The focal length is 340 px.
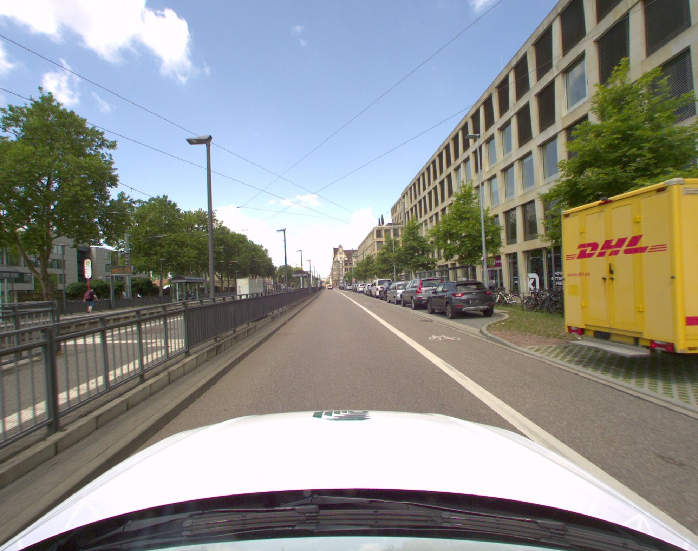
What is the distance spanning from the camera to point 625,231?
5467 millimetres

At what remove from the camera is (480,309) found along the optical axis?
1396cm

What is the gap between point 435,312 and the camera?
1700 centimetres

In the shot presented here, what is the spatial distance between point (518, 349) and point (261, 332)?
648 cm

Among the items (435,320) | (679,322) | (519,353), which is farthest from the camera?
(435,320)

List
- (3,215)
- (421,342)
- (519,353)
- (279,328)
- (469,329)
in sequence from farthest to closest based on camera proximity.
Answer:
(3,215) > (279,328) > (469,329) > (421,342) > (519,353)

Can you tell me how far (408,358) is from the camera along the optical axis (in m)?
6.55

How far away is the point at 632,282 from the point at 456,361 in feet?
9.51

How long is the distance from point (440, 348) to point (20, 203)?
33.5 meters

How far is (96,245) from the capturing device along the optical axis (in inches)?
1536

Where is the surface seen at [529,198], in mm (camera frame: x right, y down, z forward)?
(13841, -5884, 27107)

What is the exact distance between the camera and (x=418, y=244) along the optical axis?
123 feet

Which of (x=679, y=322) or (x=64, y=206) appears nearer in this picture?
(x=679, y=322)

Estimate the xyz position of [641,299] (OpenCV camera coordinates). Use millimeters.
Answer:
(4333, 354, 5241)

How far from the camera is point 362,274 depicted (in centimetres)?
7435

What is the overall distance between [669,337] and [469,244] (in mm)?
17380

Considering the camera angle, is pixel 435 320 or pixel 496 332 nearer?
pixel 496 332

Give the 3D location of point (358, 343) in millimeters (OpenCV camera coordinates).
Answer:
(207, 1637, 8232)

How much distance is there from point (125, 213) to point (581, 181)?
3946 cm

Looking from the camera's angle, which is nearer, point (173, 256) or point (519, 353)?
point (519, 353)

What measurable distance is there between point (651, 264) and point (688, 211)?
0.78m

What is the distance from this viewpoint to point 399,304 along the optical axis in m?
25.0

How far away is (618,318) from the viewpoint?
18.5 feet
